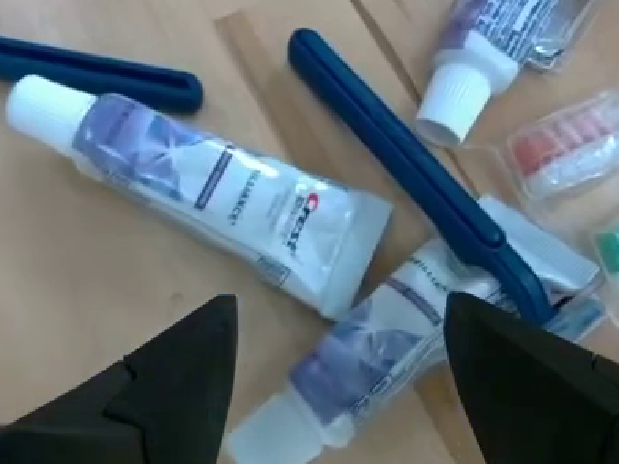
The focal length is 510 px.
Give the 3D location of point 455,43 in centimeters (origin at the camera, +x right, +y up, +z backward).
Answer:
(4.0, 5.2, -14.1)

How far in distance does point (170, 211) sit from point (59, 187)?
0.128 ft

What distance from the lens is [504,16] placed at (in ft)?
0.47

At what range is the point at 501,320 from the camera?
0.09 metres

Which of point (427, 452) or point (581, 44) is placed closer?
point (427, 452)

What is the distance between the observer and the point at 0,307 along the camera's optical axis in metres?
0.13

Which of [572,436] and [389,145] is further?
[389,145]

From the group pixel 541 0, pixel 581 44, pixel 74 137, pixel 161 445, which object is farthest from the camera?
pixel 581 44

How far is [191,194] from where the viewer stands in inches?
4.94

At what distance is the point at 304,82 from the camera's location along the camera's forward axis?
0.508ft

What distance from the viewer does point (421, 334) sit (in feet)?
0.42

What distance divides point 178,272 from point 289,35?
80 mm

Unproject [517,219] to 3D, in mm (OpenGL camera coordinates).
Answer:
(59, 4, -147)

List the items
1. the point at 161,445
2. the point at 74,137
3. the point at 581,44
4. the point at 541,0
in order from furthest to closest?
1. the point at 581,44
2. the point at 541,0
3. the point at 74,137
4. the point at 161,445

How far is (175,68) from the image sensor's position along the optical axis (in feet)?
0.50

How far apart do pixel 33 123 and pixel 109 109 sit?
0.02 meters

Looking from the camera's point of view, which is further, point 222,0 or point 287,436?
point 222,0

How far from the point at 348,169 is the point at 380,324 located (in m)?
0.05

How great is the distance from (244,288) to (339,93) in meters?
0.06

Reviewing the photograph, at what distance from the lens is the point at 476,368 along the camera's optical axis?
9.3 centimetres

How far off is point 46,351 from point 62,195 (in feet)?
0.14

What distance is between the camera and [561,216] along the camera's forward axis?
15.0 cm

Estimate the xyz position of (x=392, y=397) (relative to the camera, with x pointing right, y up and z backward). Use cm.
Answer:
(2.1, -4.2, -13.1)
